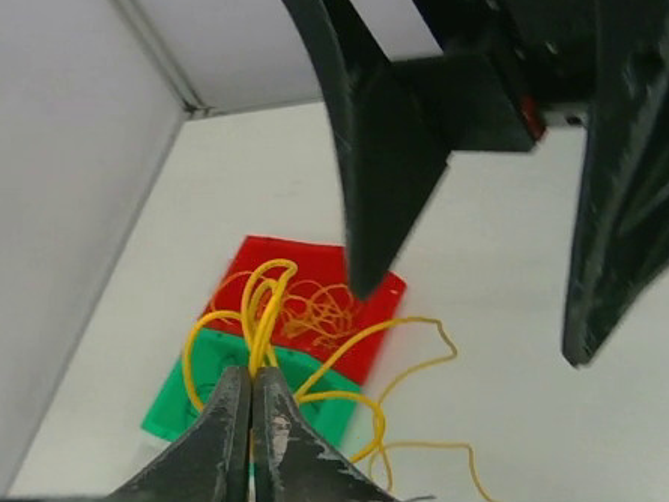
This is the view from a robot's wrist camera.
Which would the camera see as farther away: the point at [433, 32] or the point at [223, 459]?
=> The farther one is the point at [433, 32].
Of the point at [438, 211] and the point at [89, 266], which one is farther from the camera?
=> The point at [89, 266] is deeper.
What's the as-the-crow-flies distance from the point at [635, 373] to the point at [438, 211] in mm?
=> Close to 271 mm.
